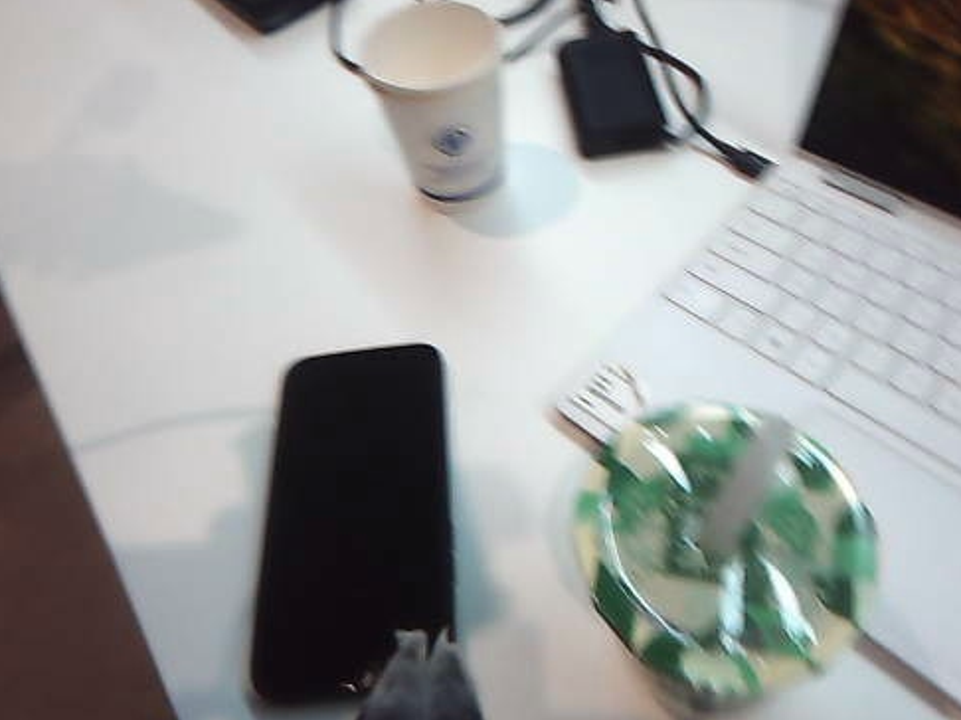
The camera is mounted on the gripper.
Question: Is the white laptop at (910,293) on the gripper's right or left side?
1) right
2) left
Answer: 1)

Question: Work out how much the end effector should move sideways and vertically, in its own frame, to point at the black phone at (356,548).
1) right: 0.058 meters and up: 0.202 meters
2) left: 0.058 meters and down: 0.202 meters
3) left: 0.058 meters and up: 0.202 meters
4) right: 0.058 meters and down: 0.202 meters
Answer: 2)

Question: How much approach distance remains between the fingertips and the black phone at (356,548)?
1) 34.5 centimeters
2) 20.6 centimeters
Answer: 2)

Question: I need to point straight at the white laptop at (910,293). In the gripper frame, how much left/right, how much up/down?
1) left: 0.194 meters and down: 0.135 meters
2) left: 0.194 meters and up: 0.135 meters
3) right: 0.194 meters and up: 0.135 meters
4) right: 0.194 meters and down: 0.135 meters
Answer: 4)

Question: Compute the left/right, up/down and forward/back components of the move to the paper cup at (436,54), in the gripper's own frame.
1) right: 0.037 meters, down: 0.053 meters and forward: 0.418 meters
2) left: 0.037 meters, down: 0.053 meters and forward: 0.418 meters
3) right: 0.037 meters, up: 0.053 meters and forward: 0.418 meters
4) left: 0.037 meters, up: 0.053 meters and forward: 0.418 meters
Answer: 2)

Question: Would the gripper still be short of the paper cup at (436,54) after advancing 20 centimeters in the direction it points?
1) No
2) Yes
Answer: 2)

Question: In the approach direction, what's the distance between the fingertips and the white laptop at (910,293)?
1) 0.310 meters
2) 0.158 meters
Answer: 1)

